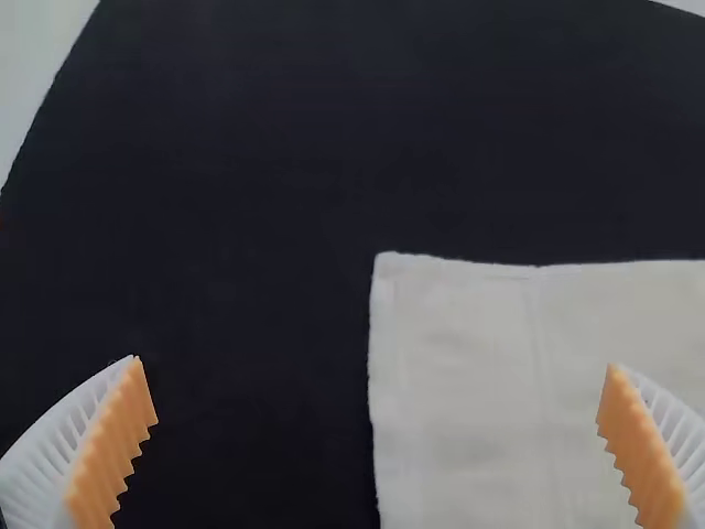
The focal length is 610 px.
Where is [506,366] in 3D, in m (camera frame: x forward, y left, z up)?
(0.300, -0.064, -0.046)

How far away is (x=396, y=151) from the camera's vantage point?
38.6 centimetres

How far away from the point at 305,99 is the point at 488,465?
27.3 centimetres

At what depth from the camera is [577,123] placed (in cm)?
43.5

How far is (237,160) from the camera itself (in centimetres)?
36.4

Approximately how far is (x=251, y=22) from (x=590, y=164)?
300 millimetres

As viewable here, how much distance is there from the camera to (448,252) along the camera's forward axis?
0.340 m

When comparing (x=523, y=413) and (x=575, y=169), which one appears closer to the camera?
(x=523, y=413)

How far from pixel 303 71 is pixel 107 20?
215 millimetres

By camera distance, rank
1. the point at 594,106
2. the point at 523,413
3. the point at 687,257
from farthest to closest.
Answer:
the point at 594,106 > the point at 687,257 > the point at 523,413

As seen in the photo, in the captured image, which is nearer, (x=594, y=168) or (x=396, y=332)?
(x=396, y=332)

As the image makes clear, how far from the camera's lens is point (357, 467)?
0.848 ft

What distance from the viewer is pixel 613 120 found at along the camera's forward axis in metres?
0.448

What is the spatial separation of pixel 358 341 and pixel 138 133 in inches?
8.28

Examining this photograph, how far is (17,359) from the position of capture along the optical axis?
26.1 cm

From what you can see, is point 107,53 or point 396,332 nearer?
point 396,332

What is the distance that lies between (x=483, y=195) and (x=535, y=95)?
136mm

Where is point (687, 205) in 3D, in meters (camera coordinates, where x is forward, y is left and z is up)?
(0.400, -0.231, 0.053)

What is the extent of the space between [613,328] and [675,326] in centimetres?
4.9

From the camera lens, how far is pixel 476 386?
29.1cm

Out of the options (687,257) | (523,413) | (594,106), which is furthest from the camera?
(594,106)

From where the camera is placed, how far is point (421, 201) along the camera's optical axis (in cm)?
36.1

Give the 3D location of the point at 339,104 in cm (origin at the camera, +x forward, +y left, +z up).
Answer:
(40.9, 2.8, 11.9)
